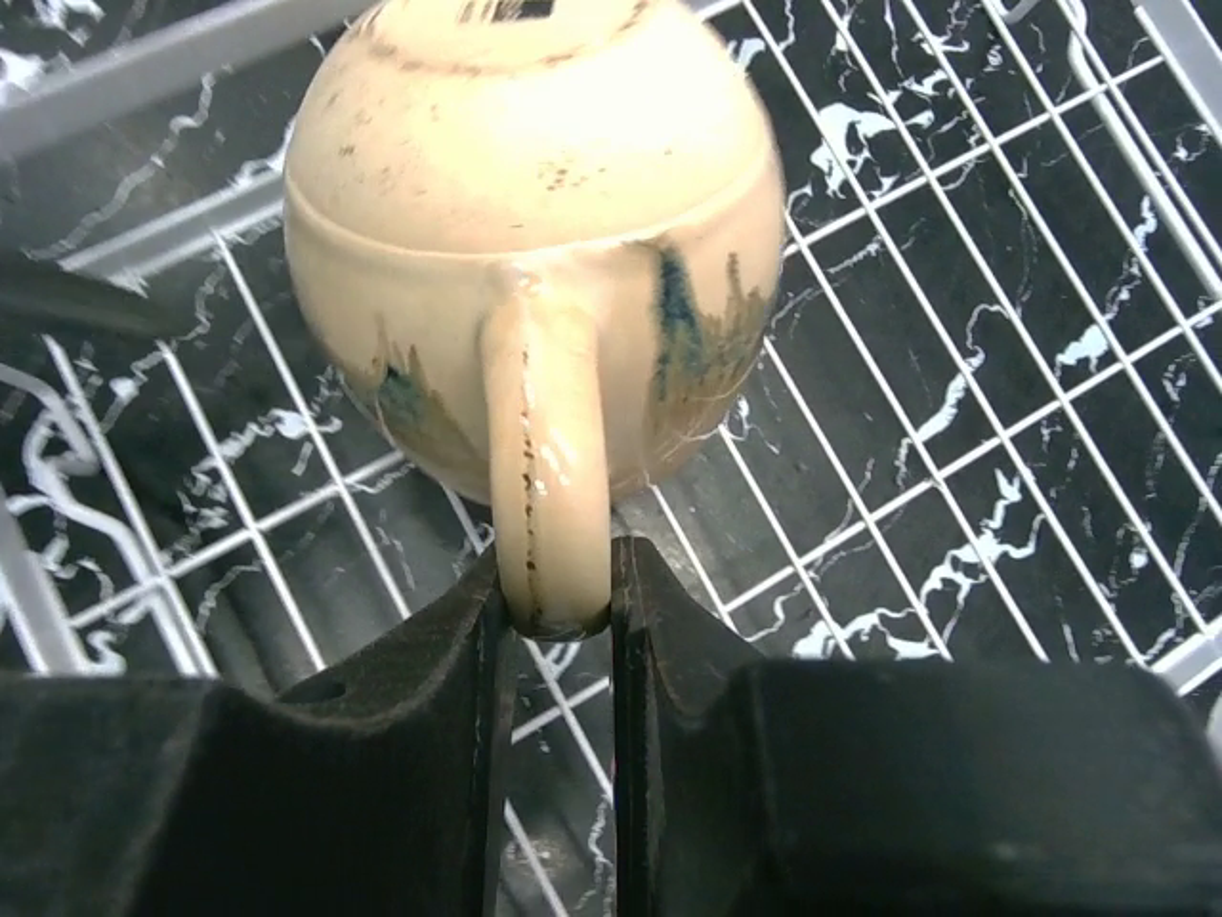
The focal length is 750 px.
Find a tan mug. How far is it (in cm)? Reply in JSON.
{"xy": [537, 195], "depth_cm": 11.2}
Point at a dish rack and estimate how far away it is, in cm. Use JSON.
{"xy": [235, 33], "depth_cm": 27.1}
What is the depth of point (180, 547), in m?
0.244
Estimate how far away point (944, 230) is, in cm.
29.2
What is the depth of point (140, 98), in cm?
26.4
